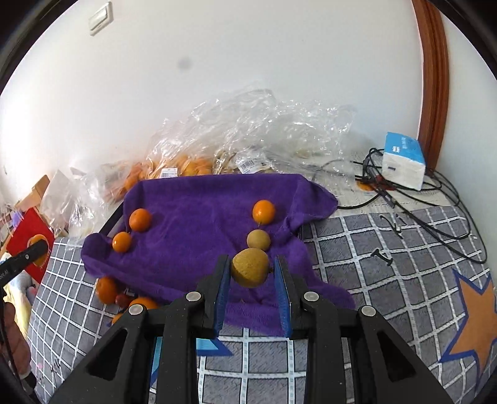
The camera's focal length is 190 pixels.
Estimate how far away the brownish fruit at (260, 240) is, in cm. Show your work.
Actual span ≈ 2.8 cm
Edges: (246, 237), (270, 242)
Span in the image = √((270 - 246)² + (242 - 237)²) = 25 px
Depth = focal length × actual span / span in the image = 190 × 2.8 / 25 = 21.3 cm
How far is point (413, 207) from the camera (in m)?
0.232
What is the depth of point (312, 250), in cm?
22.0
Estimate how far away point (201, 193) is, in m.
0.323
